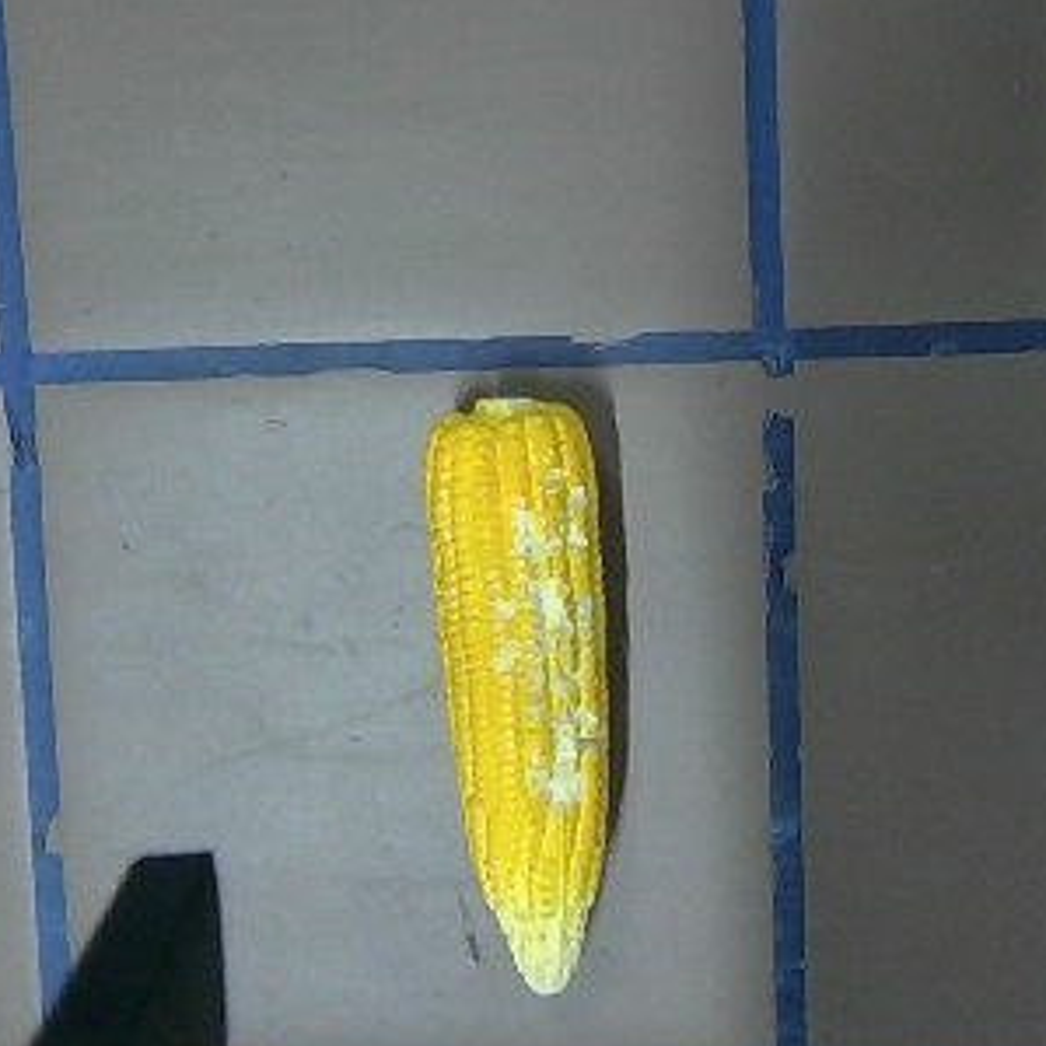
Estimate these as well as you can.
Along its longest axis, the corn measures 18 centimeters.
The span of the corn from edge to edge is 5 centimeters.
